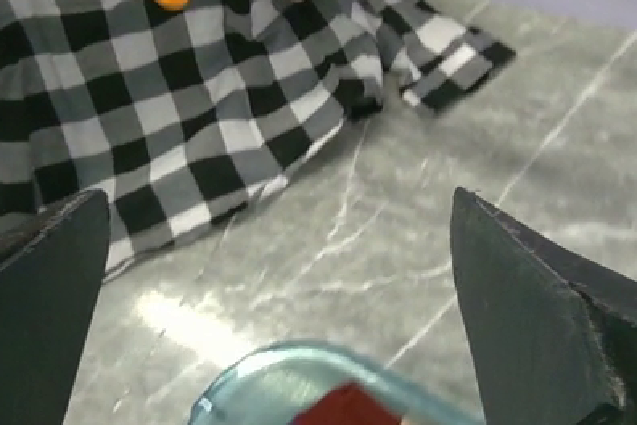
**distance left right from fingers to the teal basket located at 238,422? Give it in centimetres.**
left: 3.4

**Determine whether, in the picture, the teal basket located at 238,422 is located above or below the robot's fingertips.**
below

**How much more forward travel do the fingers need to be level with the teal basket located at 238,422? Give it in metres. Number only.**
0.037

